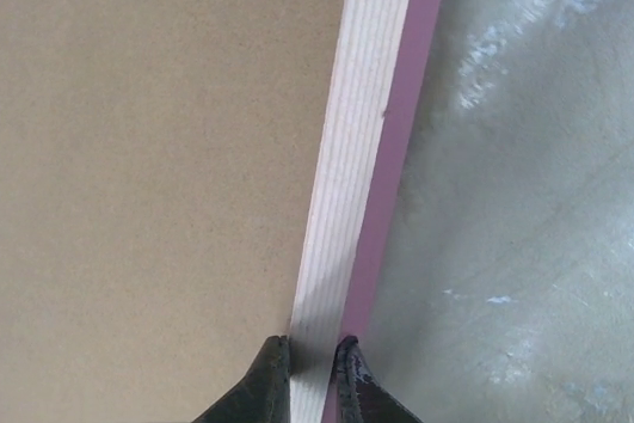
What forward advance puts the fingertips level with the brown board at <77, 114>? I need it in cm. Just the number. 10.8
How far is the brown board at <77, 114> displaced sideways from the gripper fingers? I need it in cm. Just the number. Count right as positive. -9.9
